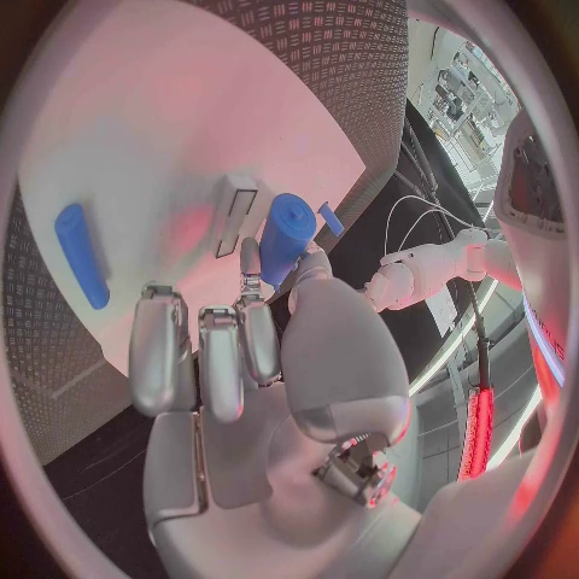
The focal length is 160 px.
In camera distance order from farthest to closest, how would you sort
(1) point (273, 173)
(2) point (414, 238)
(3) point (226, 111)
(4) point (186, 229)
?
(2) point (414, 238) → (1) point (273, 173) → (4) point (186, 229) → (3) point (226, 111)

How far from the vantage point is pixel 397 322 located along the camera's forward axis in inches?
36.39

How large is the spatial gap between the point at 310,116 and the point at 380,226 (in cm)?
89.7

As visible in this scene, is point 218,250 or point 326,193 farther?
point 326,193

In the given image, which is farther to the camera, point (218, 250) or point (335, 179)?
point (335, 179)

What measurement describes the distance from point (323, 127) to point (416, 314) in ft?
3.850

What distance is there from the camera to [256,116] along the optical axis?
7.3cm

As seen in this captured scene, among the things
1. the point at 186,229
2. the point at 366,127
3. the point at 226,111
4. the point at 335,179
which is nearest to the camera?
the point at 226,111

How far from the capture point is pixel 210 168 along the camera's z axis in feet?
0.260

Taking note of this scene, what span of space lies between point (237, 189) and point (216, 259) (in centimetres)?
7.2

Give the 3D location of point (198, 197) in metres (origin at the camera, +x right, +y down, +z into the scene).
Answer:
(-0.054, -0.046, 0.087)

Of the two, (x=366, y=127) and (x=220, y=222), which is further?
(x=366, y=127)

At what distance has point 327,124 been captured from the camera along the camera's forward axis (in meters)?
0.115

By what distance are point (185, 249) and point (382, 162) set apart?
417 millimetres

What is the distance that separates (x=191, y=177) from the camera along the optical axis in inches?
2.94

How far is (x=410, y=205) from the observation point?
693 millimetres

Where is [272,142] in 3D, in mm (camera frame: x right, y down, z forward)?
(-9, -82, 96)

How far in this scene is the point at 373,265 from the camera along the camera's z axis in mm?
867

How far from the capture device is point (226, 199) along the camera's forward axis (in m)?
0.098

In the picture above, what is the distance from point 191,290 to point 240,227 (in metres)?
0.077

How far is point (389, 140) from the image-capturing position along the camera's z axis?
0.721ft

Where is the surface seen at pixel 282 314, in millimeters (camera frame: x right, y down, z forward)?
(-10, 143, 1129)

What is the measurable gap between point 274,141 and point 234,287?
16.6cm
